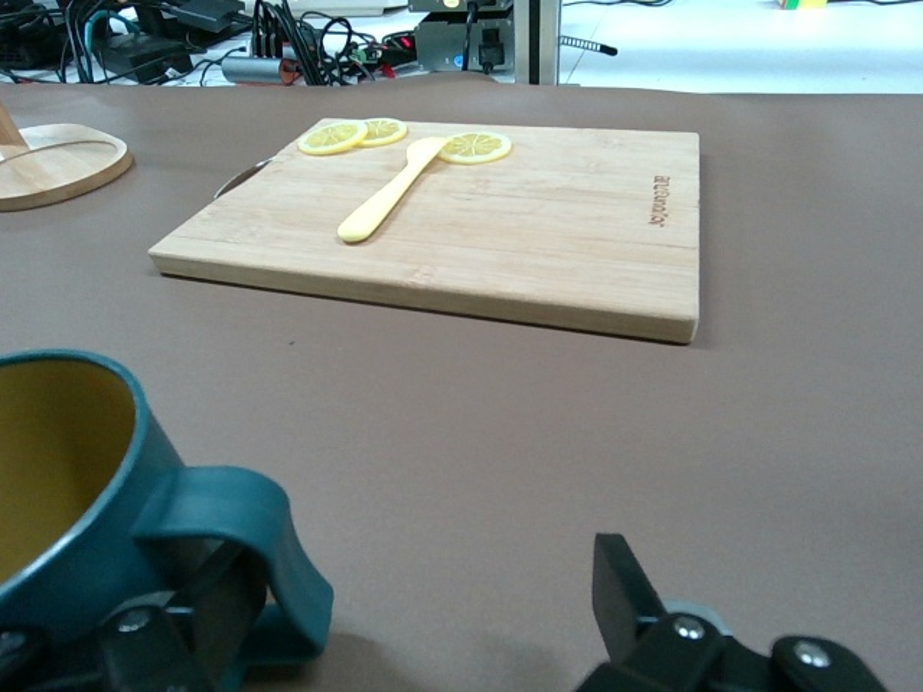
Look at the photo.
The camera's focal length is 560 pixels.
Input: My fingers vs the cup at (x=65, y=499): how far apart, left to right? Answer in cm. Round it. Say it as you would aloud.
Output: left eleven centimetres
